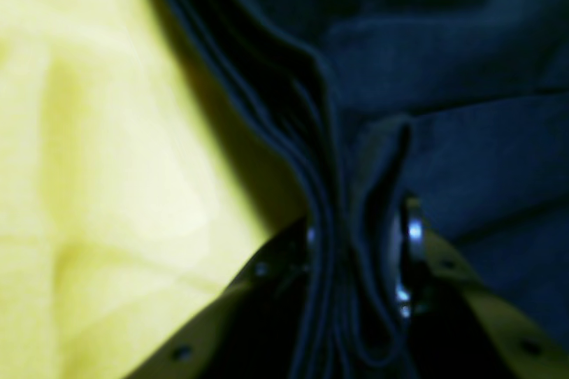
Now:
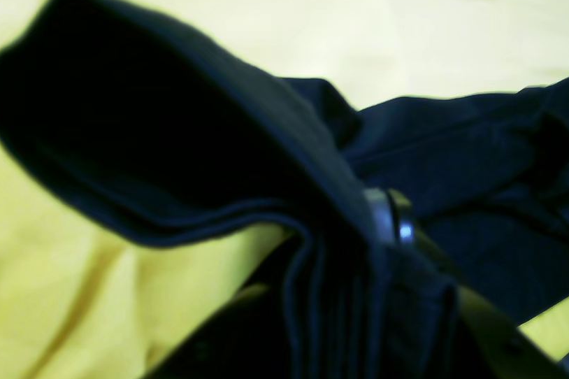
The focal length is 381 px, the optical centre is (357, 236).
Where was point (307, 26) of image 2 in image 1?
out of view
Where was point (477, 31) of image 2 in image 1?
out of view
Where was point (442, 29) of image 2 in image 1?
out of view
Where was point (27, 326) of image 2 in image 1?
out of view
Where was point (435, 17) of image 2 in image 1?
out of view
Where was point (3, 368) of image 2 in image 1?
out of view
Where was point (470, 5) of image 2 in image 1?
out of view
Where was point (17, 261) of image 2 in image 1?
out of view
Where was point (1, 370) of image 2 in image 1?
out of view
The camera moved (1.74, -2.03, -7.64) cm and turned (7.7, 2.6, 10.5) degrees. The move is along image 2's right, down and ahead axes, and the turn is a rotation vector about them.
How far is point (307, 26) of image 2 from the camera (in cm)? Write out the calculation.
In image 1: out of view, so can't triangulate
Depth: about 23.8 cm
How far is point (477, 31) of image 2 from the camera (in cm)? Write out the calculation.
In image 1: out of view, so can't triangulate
Depth: about 35.8 cm
